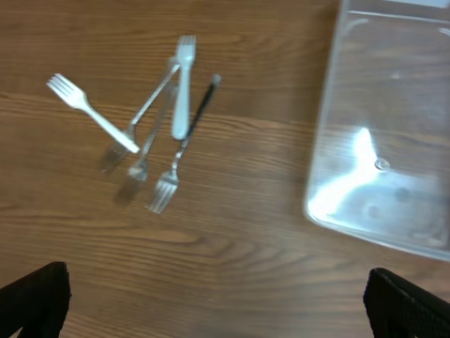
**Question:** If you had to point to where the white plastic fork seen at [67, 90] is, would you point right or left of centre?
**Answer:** left

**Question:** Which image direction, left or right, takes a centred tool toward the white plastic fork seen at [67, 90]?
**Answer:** left

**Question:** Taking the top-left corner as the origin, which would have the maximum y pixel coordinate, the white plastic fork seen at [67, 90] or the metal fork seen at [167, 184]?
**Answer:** the metal fork

